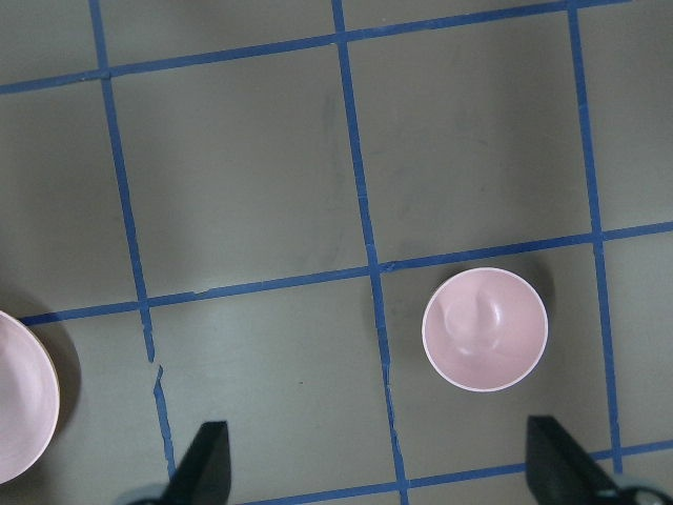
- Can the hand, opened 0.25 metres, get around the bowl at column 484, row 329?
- yes
